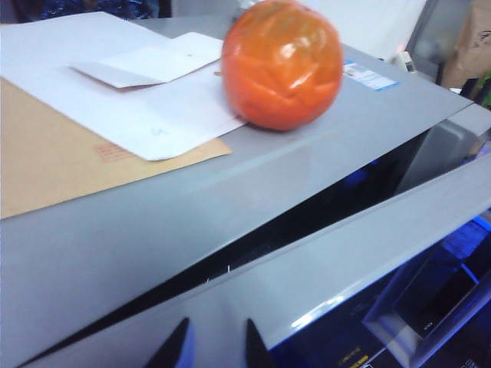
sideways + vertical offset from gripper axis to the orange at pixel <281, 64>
0.023 metres right and 0.046 metres up.

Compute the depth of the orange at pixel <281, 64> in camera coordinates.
About 0.185 metres.

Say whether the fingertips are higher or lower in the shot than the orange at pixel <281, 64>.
Lower.

